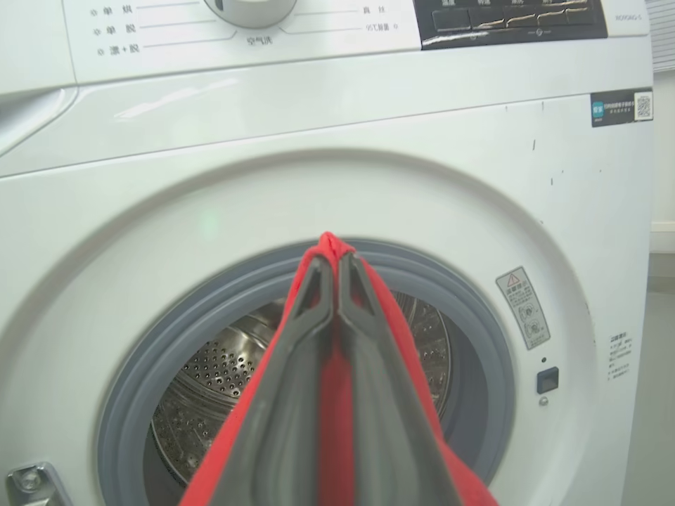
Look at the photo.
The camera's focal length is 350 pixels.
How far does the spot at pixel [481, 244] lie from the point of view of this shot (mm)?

I'd estimate 270mm.

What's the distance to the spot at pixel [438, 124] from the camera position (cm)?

The depth is 22.1cm.

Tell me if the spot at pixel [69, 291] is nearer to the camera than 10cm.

no

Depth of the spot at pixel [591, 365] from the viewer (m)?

Its depth is about 0.311m.

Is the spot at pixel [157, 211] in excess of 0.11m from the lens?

yes

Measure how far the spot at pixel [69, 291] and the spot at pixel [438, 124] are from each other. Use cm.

Close to 25.2cm.

